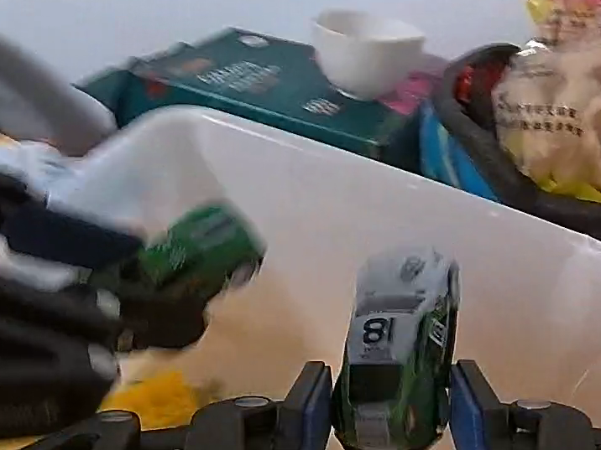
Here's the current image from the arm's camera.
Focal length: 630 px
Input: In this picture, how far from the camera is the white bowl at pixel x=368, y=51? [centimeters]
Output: It's 49.8 centimeters away.
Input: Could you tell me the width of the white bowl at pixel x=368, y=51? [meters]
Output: Around 0.093 meters across.
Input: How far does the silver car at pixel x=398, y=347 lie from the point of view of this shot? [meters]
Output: 0.134 meters.
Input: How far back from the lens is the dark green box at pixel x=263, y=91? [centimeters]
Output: Around 52.0 centimeters.
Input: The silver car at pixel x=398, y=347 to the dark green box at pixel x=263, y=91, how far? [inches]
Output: ~16.8 inches
